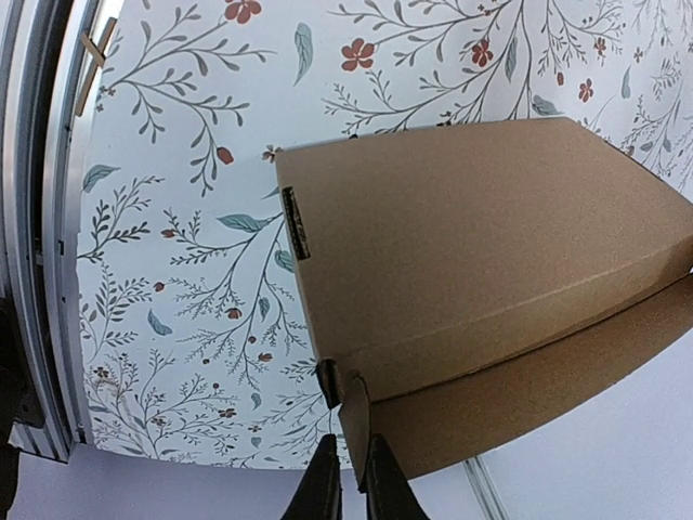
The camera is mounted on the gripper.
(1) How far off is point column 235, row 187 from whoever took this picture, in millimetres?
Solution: 199 millimetres.
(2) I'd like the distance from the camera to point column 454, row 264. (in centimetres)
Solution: Somewhere near 12.4 centimetres.
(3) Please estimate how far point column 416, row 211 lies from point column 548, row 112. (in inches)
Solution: I'd say 6.0 inches.
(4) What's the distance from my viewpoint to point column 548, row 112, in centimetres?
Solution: Its depth is about 21.3 centimetres.
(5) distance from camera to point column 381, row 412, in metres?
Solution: It's roughly 0.111 metres from the lens.
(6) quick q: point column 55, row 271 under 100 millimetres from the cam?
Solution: Nope.
